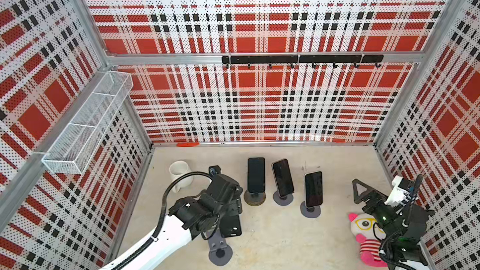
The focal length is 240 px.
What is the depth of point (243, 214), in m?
0.983
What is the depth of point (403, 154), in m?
1.079
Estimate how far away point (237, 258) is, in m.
0.875
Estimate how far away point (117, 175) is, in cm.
101.6
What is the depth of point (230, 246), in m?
0.898
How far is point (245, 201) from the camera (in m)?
1.016
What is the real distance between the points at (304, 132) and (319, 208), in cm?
43.4
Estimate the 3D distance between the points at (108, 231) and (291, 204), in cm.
72.9
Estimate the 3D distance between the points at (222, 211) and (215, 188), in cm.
7.5
